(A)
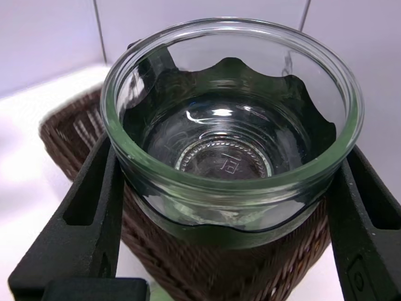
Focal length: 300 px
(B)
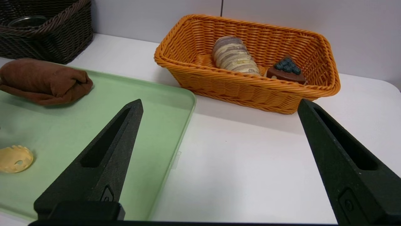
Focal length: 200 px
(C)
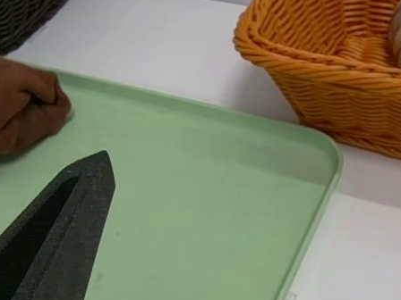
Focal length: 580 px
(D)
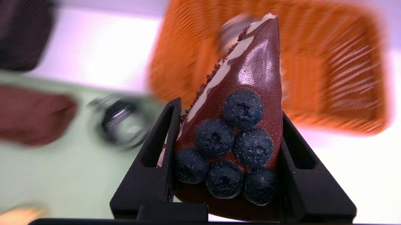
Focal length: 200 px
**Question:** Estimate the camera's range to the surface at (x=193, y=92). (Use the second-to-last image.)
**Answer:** Approximately 47.7 centimetres

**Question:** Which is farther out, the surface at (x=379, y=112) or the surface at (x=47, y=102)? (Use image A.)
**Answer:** The surface at (x=47, y=102)

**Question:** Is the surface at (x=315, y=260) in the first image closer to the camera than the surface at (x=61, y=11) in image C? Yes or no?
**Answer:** Yes

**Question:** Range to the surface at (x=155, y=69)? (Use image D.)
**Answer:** Approximately 25.5 centimetres

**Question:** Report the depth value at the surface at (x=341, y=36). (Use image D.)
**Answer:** Approximately 30.9 centimetres

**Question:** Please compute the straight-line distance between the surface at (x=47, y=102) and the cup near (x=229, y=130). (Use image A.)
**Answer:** Approximately 45.4 centimetres

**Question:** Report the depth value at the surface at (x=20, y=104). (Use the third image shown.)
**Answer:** Approximately 40.8 centimetres

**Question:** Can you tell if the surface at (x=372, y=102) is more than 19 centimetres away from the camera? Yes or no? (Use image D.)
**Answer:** Yes

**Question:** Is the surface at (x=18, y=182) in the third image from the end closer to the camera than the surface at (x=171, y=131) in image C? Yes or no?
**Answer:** Yes

